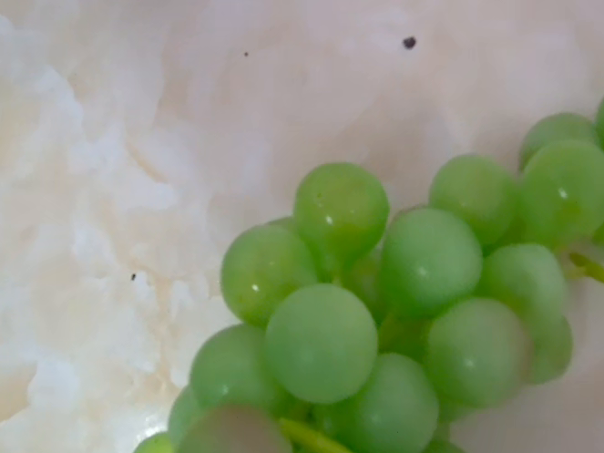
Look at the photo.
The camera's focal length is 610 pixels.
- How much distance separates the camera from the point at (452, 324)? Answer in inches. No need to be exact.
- roughly 4 in
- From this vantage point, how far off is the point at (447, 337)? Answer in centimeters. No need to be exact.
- roughly 10 cm
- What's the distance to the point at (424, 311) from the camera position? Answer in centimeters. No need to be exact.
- roughly 11 cm
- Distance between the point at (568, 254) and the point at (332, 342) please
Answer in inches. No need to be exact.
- roughly 3 in
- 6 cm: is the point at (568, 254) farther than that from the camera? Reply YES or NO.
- YES
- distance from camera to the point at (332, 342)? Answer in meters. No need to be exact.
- roughly 0.10 m
